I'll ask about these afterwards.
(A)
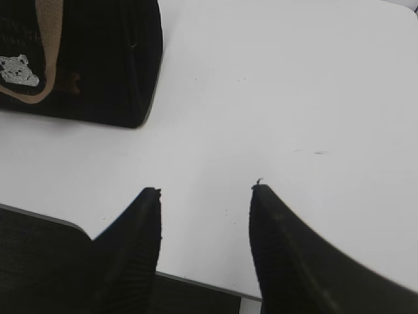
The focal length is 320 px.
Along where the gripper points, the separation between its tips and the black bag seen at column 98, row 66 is 24.1cm.
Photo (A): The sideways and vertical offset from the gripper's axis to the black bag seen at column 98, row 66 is 10.8cm left and 1.0cm up.
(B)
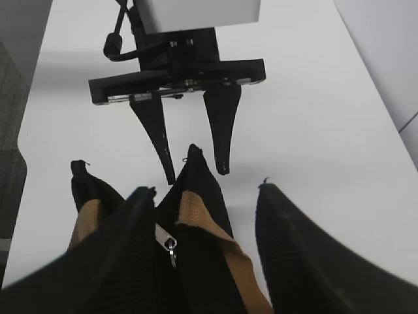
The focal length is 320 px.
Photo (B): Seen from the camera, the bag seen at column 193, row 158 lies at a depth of 25.8cm.
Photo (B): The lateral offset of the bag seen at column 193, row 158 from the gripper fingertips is 0.9cm left.
